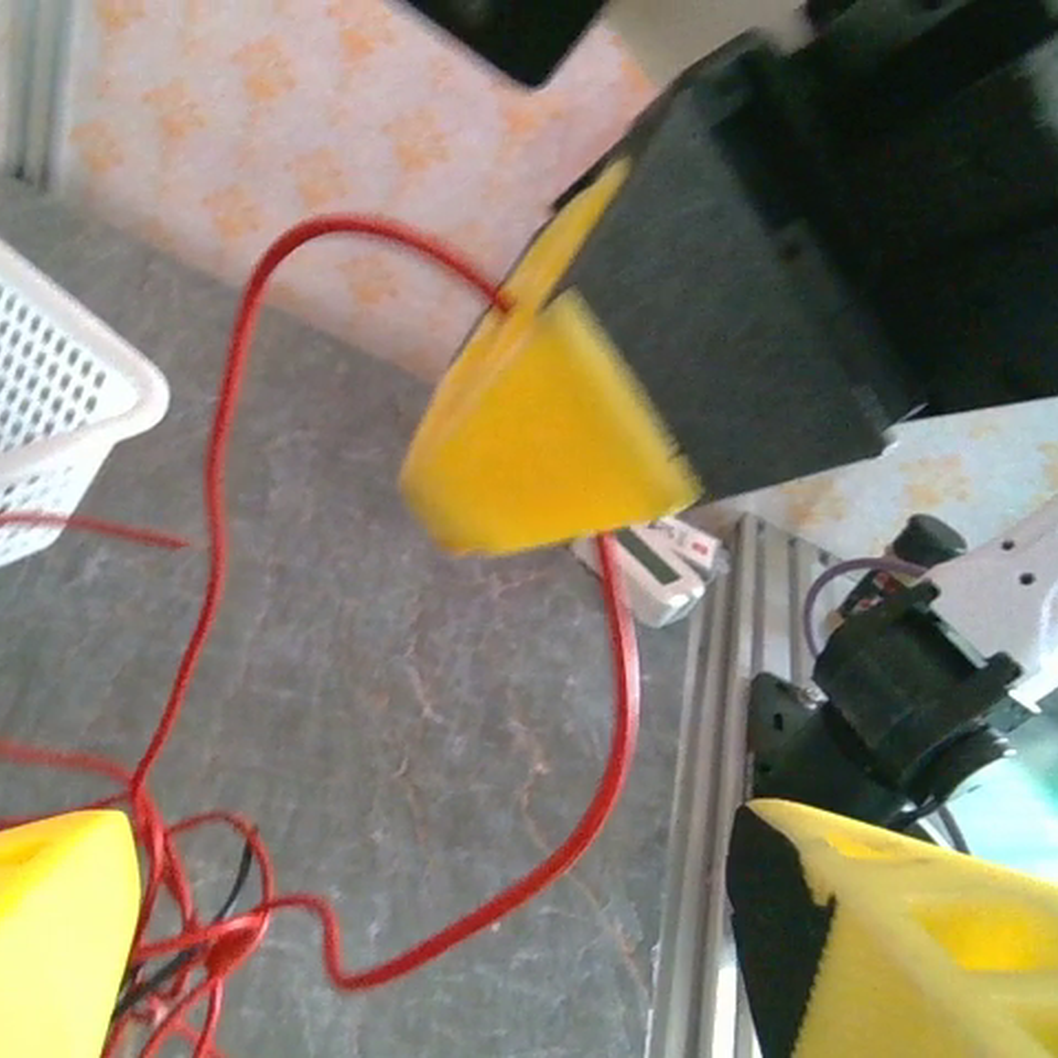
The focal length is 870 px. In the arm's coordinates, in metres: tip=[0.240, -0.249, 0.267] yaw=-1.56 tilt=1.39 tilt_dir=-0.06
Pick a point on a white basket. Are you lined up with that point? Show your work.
White basket: pixel (34, 384)
Spot straight below the gripper: below the image
Offset right in the image ≈ -0.147 m
Offset up in the image ≈ 0.348 m
Image right, in the arm's axes = (cos(yaw), sin(yaw)) = (cos(-1.56), sin(-1.56)) = (0.011, -1.000)
Image up, in the arm's axes = (-sin(yaw), cos(yaw)) = (1.000, 0.011)
Move = offset right × image right + offset up × image up = -0.147 × (0.011, -1.000) + 0.348 × (1.000, 0.011) = (0.346, 0.151) m
Goal = tip + move = (0.240, -0.249) + (0.346, 0.151) = (0.586, -0.098) m
Distance to move = √(0.346² + 0.151²) = 0.378 m
Lined up (within 0.02 m)? 0.378 ≥ 0.02, so no
